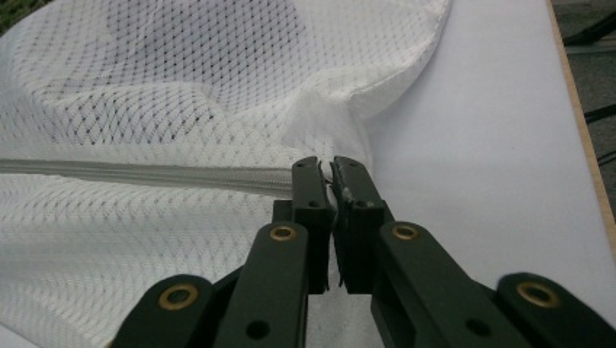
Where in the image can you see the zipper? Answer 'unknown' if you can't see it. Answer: (146, 174)
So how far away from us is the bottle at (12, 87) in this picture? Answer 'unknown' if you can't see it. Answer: unknown
